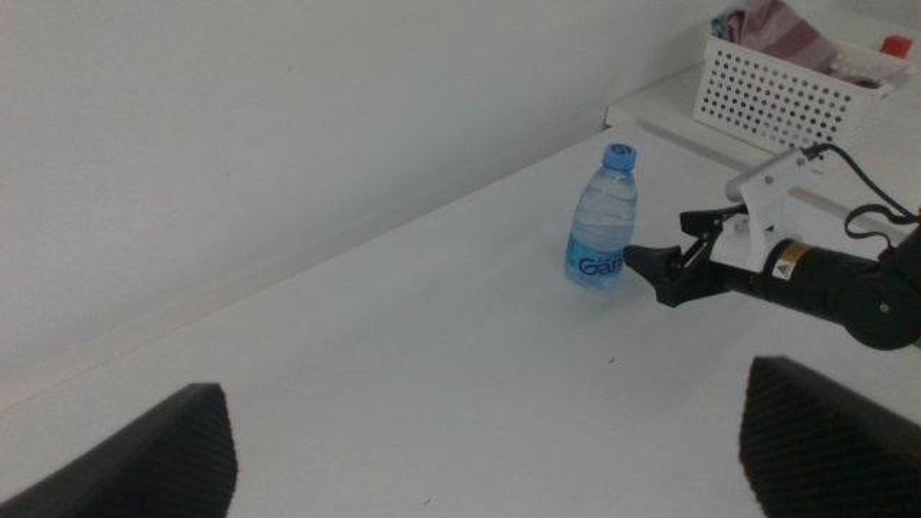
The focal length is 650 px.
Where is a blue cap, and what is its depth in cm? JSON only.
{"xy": [619, 158], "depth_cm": 63.5}
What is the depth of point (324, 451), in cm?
54.5
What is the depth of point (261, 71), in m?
0.614
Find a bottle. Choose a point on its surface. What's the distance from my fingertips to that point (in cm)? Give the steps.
Where the fingertips would meet: pixel (488, 418), depth: about 11.9 cm
Bottle: pixel (606, 210), depth: about 65.5 cm
Ahead = object depth - fingertip depth = 65.5 - 11.9 = 53.6 cm
Right of the fingertips: about 13.6 cm
Down from the fingertips: about -8.0 cm
Straight-line distance = sqrt(ahead^2 + right^2 + down^2) = sqrt(53.6^2 + 13.6^2 + (-8.0)^2) = 55.9 cm
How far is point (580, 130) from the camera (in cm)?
107.1
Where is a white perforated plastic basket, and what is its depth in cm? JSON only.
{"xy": [769, 101], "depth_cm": 91.6}
